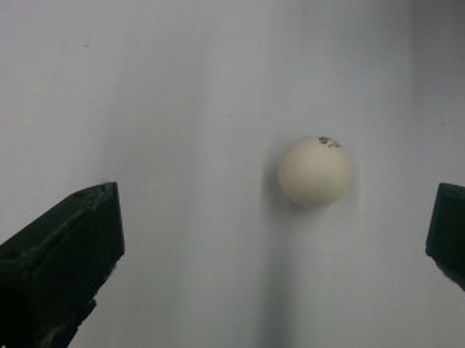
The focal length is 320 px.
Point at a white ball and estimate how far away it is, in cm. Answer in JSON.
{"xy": [315, 163], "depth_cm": 15.9}
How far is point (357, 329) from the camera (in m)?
0.172
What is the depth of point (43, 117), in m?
0.233
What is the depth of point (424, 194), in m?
0.187
